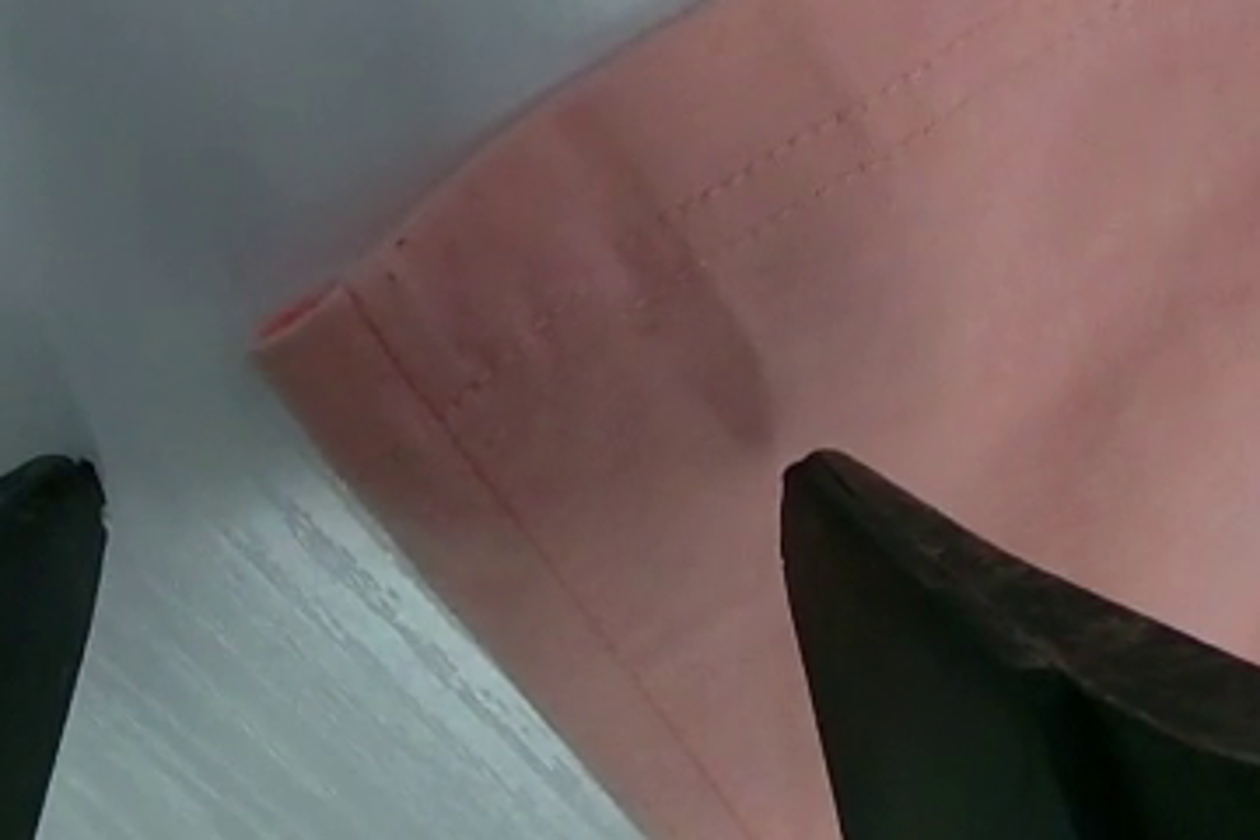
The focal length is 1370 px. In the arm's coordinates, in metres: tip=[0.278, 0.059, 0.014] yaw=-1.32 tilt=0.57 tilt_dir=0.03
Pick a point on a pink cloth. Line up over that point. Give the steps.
Pink cloth: at (1132, 187)
Where the gripper would land: (427, 458)
Gap right in the image: about 0.079 m
Gap up in the image: about 0.029 m
Image right, in the arm's axes = (cos(yaw), sin(yaw)) = (cos(-1.32), sin(-1.32)) = (0.248, -0.969)
Image up, in the arm's axes = (-sin(yaw), cos(yaw)) = (0.969, 0.248)
Move = gap right * image right + gap up * image up = 0.079 * (0.248, -0.969) + 0.029 * (0.969, 0.248) = (0.048, -0.069) m
Goal = tip + move = (0.278, 0.059) + (0.048, -0.069) = (0.326, -0.010) m
Length of the move = sqrt(0.048^2 + (-0.069)^2) = 0.084 m
Lined up before moving (within 0.02 m)? 0.084 >= 0.02, so no
